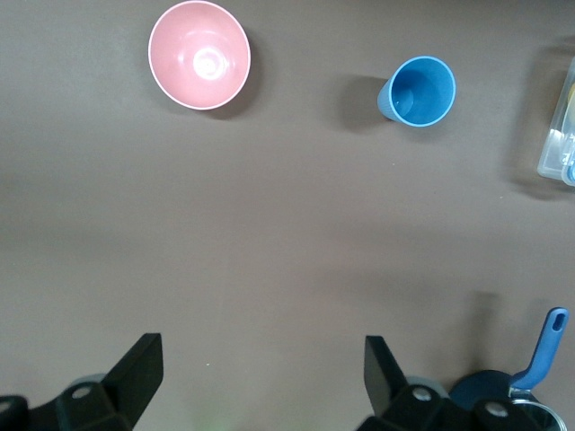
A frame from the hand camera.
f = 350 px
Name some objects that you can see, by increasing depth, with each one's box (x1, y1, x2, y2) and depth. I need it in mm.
pink bowl: [148, 0, 251, 110], 498 mm
blue cup: [377, 56, 456, 128], 503 mm
blue handled pan: [449, 307, 570, 431], 602 mm

